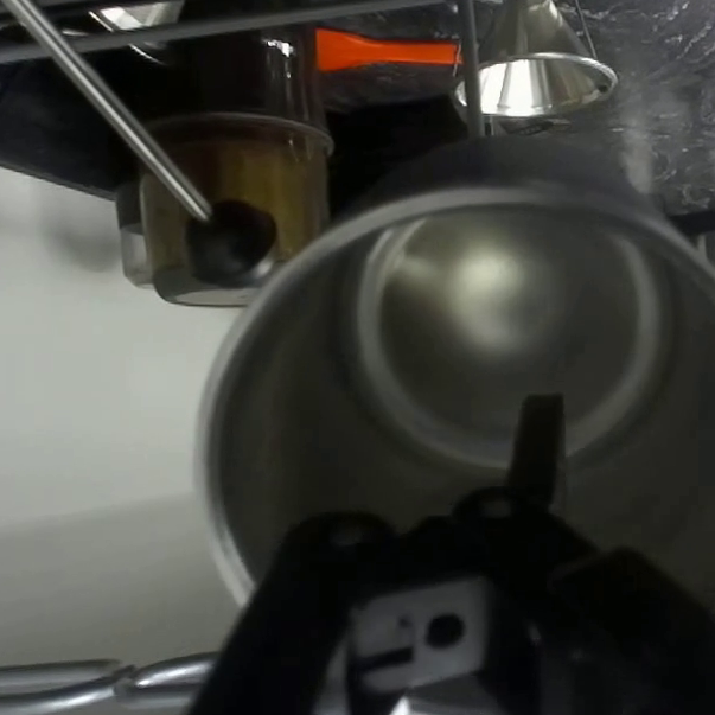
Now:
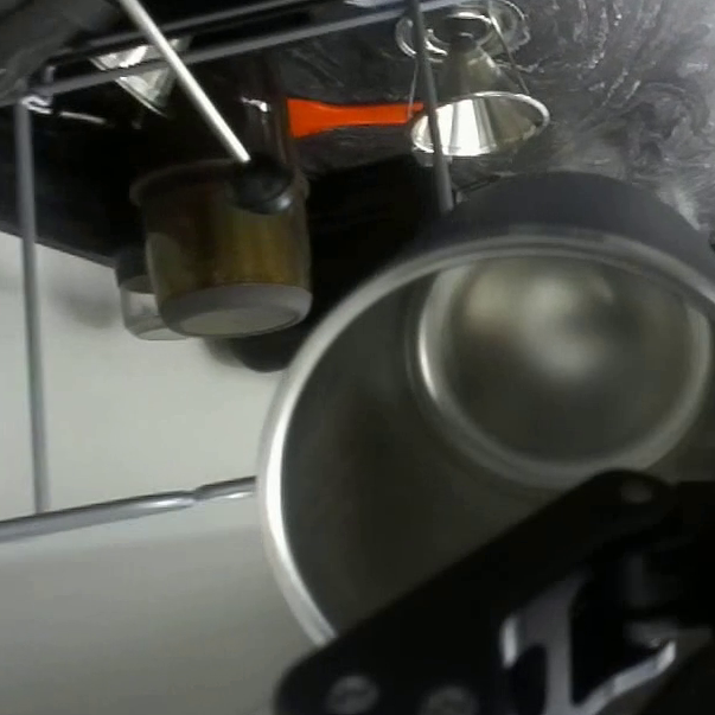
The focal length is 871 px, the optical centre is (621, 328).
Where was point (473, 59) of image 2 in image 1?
[534, 5]
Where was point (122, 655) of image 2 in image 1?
[106, 629]
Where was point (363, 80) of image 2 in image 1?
[407, 14]
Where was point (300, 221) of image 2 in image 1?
[321, 184]
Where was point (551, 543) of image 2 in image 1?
on the gripper
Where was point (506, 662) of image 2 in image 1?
on the gripper
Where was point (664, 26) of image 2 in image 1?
out of view
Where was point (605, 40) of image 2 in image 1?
out of view
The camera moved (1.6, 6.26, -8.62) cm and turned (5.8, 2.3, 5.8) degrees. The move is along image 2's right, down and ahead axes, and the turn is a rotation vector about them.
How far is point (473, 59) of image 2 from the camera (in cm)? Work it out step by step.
In image 1: (534, 5)
Lens distortion: small
Corrected for the turn = (534, 5) rotated by (-5.8, -2.3, -5.8) degrees = (475, 112)
Shift in y = 112 - 59 = 53 px
Pixels from centre = 112 - 328 = -216 px
Depth = (focal length * move down - pixels from centre * move ahead) / shift = (871 * 6.26 - (-216) * (-8.62)) / 53 = (5452.46 - 1861.92) / 53 = 3590.54 / 53 = 67.7 cm
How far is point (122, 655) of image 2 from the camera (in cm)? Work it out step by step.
In image 1: (106, 629)
Lens distortion: small
Corrected for the turn = (106, 629) rotated by (-5.8, -2.3, -5.8) degrees = (73, 798)
Shift in y = 798 - 655 = 143 px
Pixels from centre = 798 - 328 = 470 px
Depth = (focal length * move down - pixels from centre * move ahead) / shift = (871 * 6.26 - 470 * (-8.62)) / 143 = (5452.46 - (-4051.4)) / 143 = 9503.86 / 143 = 66.5 cm
